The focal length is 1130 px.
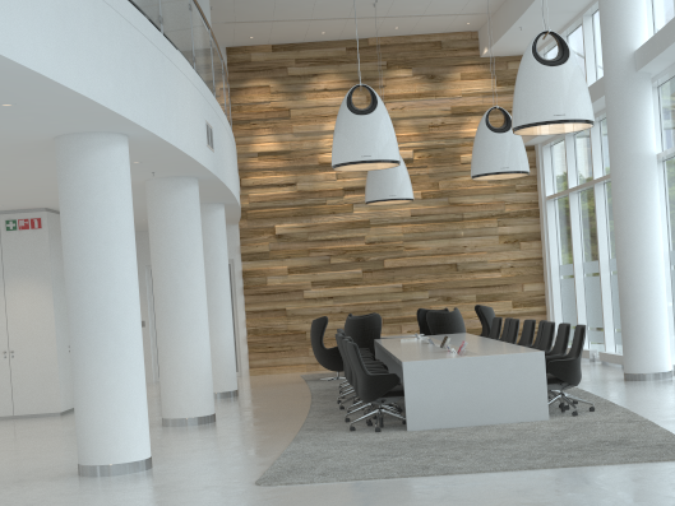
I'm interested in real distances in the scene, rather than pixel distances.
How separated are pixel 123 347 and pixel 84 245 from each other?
0.98 m

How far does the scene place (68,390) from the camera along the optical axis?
17371 millimetres

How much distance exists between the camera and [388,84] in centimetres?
2323

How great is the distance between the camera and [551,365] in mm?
11951

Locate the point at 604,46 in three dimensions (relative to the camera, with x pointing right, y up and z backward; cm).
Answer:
(376, 291, -1590)

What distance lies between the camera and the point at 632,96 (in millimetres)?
15624

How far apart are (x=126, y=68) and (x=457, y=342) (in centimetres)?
698

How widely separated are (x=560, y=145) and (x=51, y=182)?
11.4 m

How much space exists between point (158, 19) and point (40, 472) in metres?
4.59

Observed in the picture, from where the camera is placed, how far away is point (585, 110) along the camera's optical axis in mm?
11723

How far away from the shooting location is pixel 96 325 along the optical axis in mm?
10263

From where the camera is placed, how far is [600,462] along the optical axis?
8.80 m

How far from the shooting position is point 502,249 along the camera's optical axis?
907 inches

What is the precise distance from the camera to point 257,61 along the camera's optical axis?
23.3 m

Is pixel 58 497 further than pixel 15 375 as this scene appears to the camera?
No

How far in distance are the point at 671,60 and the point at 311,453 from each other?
7792 millimetres

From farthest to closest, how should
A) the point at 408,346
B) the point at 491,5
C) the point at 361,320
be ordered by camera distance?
the point at 491,5 → the point at 361,320 → the point at 408,346

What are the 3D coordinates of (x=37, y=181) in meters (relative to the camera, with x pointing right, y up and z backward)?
(-3.58, 0.85, -13.78)

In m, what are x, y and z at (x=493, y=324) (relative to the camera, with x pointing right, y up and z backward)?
(2.50, -1.15, -18.04)

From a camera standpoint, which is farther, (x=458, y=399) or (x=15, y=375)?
(x=15, y=375)

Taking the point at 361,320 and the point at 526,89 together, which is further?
the point at 361,320

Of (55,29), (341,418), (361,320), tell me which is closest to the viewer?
(55,29)

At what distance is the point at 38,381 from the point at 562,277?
10.6 meters
